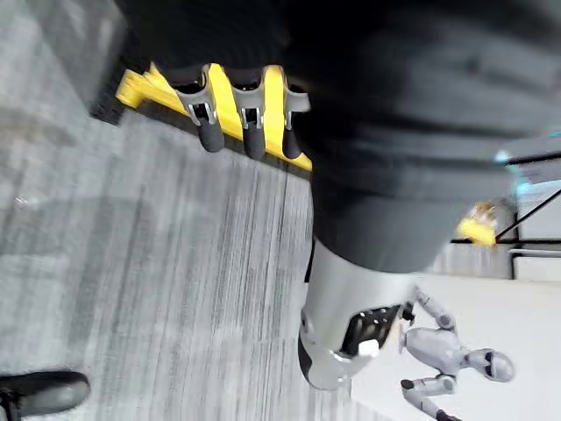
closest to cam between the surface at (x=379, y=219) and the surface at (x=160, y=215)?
The surface at (x=379, y=219)

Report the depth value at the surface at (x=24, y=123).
About 47.6 centimeters

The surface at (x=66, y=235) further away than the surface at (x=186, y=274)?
No

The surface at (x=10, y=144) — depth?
About 46.1 centimeters

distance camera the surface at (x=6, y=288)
About 45.2 centimeters

